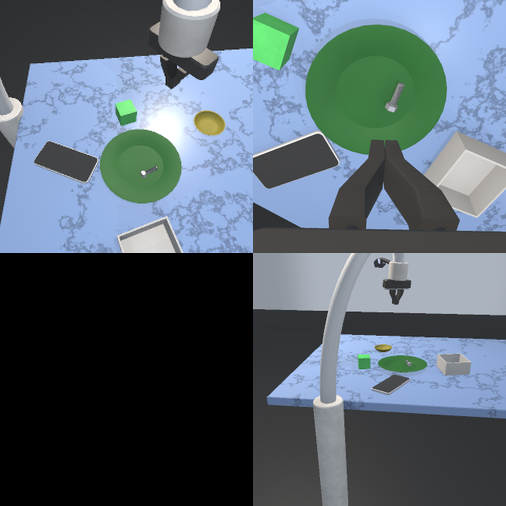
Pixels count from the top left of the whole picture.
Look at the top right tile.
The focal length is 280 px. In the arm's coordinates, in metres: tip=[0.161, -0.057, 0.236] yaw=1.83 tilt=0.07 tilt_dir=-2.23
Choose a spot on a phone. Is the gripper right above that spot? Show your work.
Phone: pixel (293, 160)
Where the gripper would land: (378, 51)
Offset right in the image ≈ -0.130 m
Offset up in the image ≈ -0.190 m
Image right, in the arm's axes = (cos(yaw), sin(yaw)) = (cos(1.83), sin(1.83)) = (-0.256, 0.967)
Image up, in the arm's axes = (-sin(yaw), cos(yaw)) = (-0.967, -0.256)
Move = offset right × image right + offset up × image up = -0.130 × (-0.256, 0.967) + (-0.190) × (-0.967, -0.256) = (0.217, -0.077) m
New position = tip + move = (0.161, -0.057) + (0.217, -0.077) = (0.378, -0.134) m
Length of the move = √(0.217² + (-0.077)²) = 0.230 m
Lined up (within 0.02 m)? 0.230 ≥ 0.02, so no
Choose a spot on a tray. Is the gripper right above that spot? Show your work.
Tray: pixel (471, 174)
Where the gripper would land: (378, 51)
Offset right in the image ≈ 0.174 m
Offset up in the image ≈ -0.203 m
Image right, in the arm's axes = (cos(yaw), sin(yaw)) = (cos(1.83), sin(1.83)) = (-0.256, 0.967)
Image up, in the arm's axes = (-sin(yaw), cos(yaw)) = (-0.967, -0.256)
Move = offset right × image right + offset up × image up = 0.174 × (-0.256, 0.967) + (-0.203) × (-0.967, -0.256) = (0.152, 0.220) m
New position = tip + move = (0.161, -0.057) + (0.152, 0.220) = (0.313, 0.163) m
Length of the move = √(0.152² + 0.220²) = 0.267 m
Lined up (within 0.02 m)? 0.267 ≥ 0.02, so no
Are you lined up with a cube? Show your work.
Cube: pixel (269, 40)
Where the gripper would land: (378, 51)
Offset right in the image ≈ -0.130 m
Offset up in the image ≈ 0.017 m
Image right, in the arm's axes = (cos(yaw), sin(yaw)) = (cos(1.83), sin(1.83)) = (-0.256, 0.967)
Image up, in the arm's axes = (-sin(yaw), cos(yaw)) = (-0.967, -0.256)
Move = offset right × image right + offset up × image up = -0.130 × (-0.256, 0.967) + 0.017 × (-0.967, -0.256) = (0.017, -0.130) m
New position = tip + move = (0.161, -0.057) + (0.017, -0.130) = (0.178, -0.187) m
Length of the move = √(0.017² + (-0.130)²) = 0.131 m
Lined up (within 0.02 m)? 0.131 ≥ 0.02, so no
